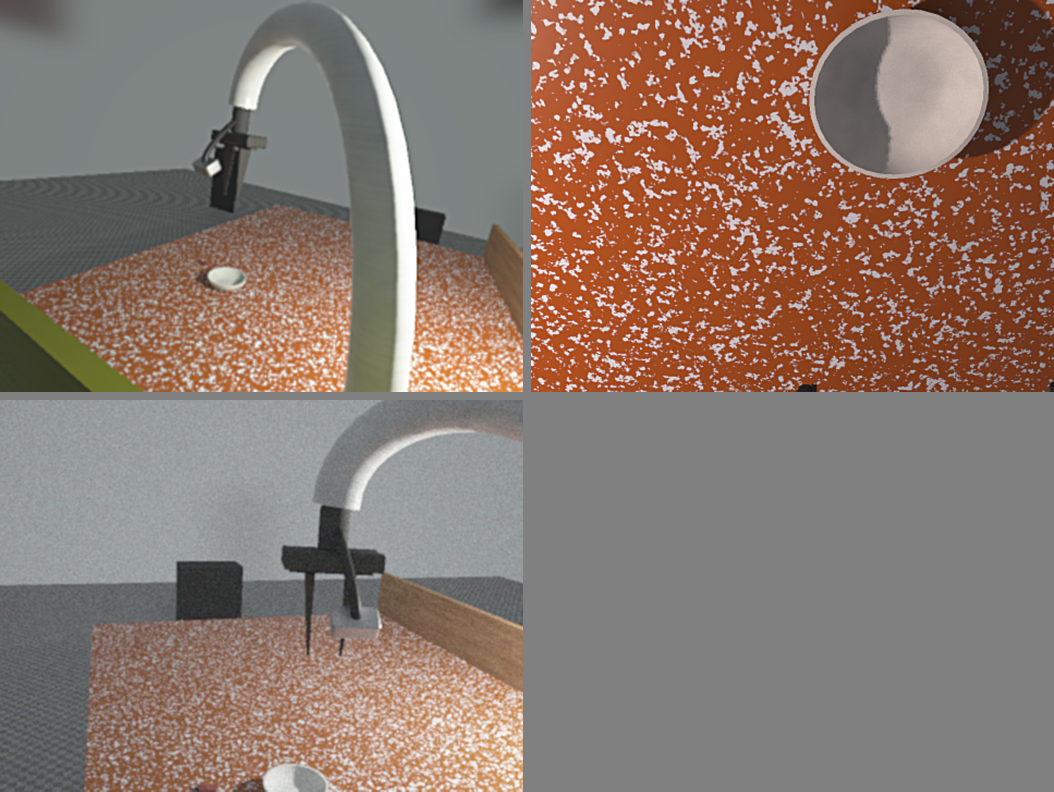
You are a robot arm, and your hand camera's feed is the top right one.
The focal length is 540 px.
Measured from the camera, the closer of the bowl @ (898, 94) and point (816, 337) is the bowl @ (898, 94).
Looking through the camera, point (896, 128) is about 35 cm away.
The nearer to the camera, of point (822, 62) and point (565, 290), is point (822, 62).
